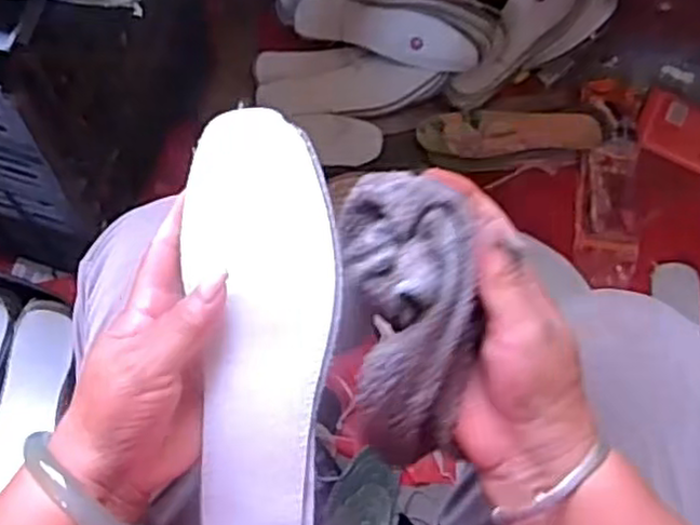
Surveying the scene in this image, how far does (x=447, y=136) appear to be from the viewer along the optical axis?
972 millimetres

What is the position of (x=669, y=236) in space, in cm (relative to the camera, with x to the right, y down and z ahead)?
(38.0, -2.6, 97.8)

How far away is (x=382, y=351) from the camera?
361 millimetres

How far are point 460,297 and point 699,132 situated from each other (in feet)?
2.637

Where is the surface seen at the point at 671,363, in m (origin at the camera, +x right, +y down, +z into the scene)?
(0.181, 0.060, 0.455)

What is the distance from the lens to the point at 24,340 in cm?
67.2

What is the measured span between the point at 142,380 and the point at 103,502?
6.6 cm

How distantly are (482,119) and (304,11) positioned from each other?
0.257m

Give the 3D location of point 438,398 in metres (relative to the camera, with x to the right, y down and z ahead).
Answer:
(0.041, 0.066, 0.364)

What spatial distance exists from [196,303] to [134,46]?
0.448 m

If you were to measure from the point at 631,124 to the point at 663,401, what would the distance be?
63.2 cm

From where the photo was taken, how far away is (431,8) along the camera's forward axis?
3.054 feet

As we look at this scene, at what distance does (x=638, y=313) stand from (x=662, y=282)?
1.772 ft

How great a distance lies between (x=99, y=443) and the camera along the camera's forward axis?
0.329m

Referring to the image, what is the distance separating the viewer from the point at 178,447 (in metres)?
0.363

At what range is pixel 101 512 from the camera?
0.333 meters

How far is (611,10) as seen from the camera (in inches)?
38.06

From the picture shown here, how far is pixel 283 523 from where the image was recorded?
371 mm
